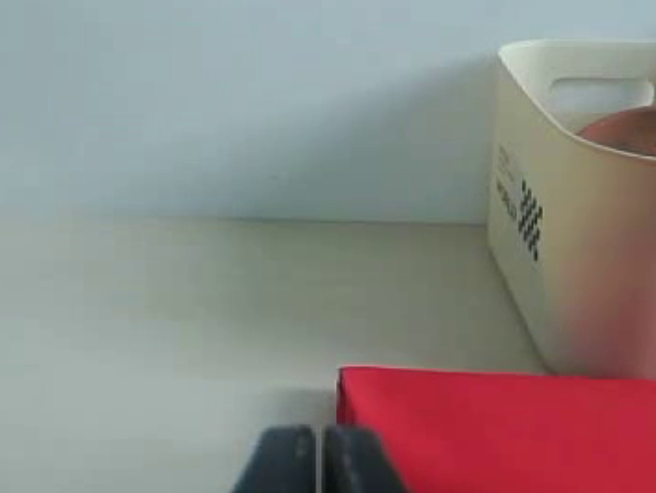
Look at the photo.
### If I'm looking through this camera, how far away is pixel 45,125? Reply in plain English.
Looking through the camera, pixel 45,125 is about 670 millimeters away.

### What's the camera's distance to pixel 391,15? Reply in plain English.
Measured from the camera, pixel 391,15 is 634 millimeters away.

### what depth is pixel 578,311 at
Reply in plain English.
The distance between the lens and pixel 578,311 is 488 millimeters.

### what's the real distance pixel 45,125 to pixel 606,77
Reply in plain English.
The direct distance between pixel 45,125 and pixel 606,77 works out to 408 millimeters.

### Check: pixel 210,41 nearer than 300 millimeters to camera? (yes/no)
no

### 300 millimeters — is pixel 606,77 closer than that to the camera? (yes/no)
no

